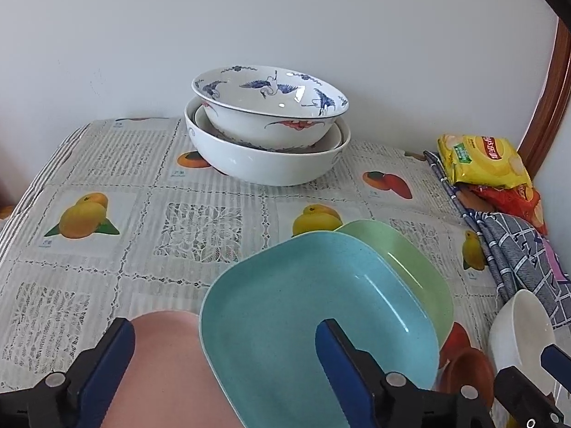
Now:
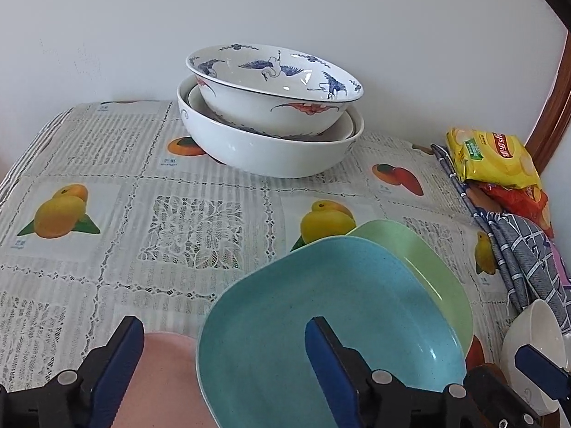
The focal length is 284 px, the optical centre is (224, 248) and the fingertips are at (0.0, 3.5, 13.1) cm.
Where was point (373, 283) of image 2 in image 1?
[352, 271]
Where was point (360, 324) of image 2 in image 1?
[341, 307]
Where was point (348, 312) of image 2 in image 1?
[329, 295]
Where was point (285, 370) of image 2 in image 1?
[275, 341]
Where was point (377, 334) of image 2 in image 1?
[358, 316]
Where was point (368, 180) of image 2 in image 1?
[358, 186]
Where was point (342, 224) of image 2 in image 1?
[330, 225]
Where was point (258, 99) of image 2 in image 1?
[254, 118]
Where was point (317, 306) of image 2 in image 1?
[301, 290]
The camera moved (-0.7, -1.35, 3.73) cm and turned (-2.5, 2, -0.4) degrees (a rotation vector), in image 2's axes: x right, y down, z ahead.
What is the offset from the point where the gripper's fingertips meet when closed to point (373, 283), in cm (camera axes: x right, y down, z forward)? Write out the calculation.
Match in image 1: (352, 271)
Lens distortion: too large to triangulate
Depth ~ 16.1 cm
Right of the camera ~ 9.5 cm
Down from the camera ~ 2.2 cm
From the fingertips = (right, down, depth) - fingertips = (9.5, 2.2, 16.1) - (0.0, 3.5, 13.1) = (9.5, -1.3, 3.0) cm
Between the fingers? no
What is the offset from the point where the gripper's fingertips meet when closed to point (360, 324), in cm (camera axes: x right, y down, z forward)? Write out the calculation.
Match in image 1: (341, 307)
Lens distortion: too large to triangulate
Depth ~ 15.4 cm
Right of the camera ~ 8.3 cm
Down from the camera ~ 4.6 cm
From the fingertips = (right, down, depth) - fingertips = (8.3, 4.6, 15.4) - (0.0, 3.5, 13.1) = (8.3, 1.1, 2.3) cm
Between the fingers? no
